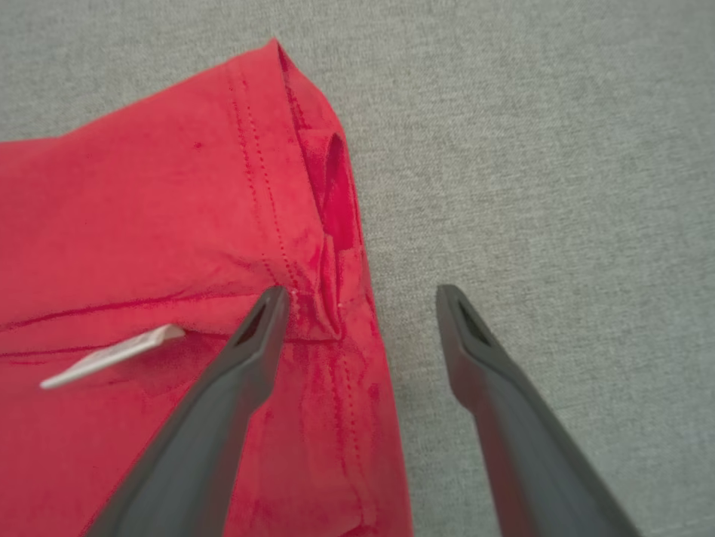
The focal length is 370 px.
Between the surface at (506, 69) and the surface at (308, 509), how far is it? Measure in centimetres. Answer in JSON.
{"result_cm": 16.4}
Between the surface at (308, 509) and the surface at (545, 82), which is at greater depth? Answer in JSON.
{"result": "surface at (545, 82)"}
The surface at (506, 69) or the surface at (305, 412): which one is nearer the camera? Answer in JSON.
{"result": "surface at (305, 412)"}
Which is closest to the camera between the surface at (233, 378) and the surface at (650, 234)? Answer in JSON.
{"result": "surface at (233, 378)"}
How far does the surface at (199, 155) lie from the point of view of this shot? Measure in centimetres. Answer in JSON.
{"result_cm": 11.5}
